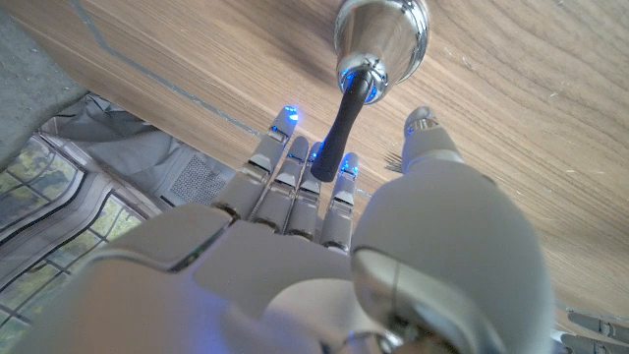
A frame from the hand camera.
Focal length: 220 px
What's nearer the camera in this picture, the surface at 521,67 or the surface at 323,102?

surface at 521,67

What is the direct line distance between the surface at 82,188 and the surface at 202,140? (Unit: mm) Number only.

271

How far away does the surface at 314,55 sit from the point where this was shot? (Unit: mm) Number only.

216

